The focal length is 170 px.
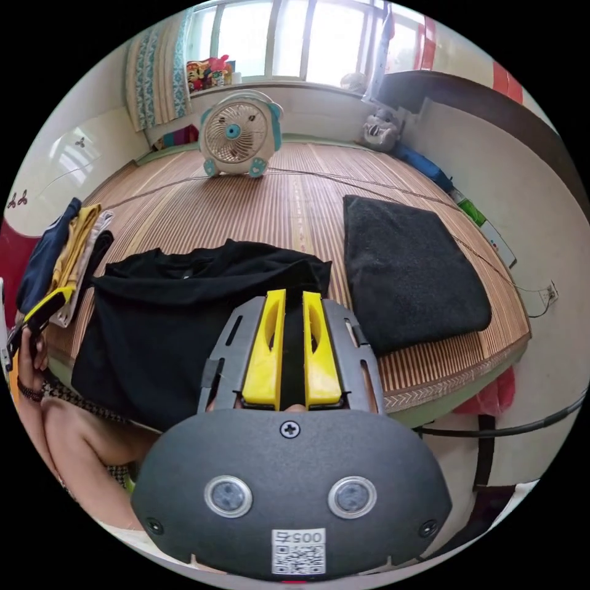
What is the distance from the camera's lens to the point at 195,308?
0.856 feet

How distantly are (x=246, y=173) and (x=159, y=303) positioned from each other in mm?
579

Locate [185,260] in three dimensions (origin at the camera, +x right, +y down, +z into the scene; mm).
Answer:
(-227, -73, 311)

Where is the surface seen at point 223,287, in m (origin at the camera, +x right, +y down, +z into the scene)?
(-0.121, -0.012, 0.276)

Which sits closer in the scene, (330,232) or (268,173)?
(330,232)

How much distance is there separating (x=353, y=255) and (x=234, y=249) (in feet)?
0.724

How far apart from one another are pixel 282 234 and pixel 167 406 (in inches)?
15.11

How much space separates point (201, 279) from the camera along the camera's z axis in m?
0.282

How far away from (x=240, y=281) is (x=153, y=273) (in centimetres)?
21.1

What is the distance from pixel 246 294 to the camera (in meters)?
0.262

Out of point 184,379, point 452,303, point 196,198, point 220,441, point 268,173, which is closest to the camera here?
point 220,441

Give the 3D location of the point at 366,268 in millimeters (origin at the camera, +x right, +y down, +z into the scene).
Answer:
(118, -44, 271)

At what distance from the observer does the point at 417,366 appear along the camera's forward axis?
0.764ft

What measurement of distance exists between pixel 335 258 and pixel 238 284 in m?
0.195

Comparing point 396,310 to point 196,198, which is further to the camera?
point 196,198

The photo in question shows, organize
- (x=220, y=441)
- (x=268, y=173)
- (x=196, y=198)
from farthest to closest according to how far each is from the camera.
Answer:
(x=268, y=173)
(x=196, y=198)
(x=220, y=441)

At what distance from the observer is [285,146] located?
835 mm

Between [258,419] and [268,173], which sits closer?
[258,419]

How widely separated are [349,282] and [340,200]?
327 millimetres

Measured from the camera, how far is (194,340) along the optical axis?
0.240 meters

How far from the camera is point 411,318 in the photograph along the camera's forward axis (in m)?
0.229

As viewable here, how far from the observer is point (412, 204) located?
0.515 m

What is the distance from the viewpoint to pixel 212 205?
1.397ft
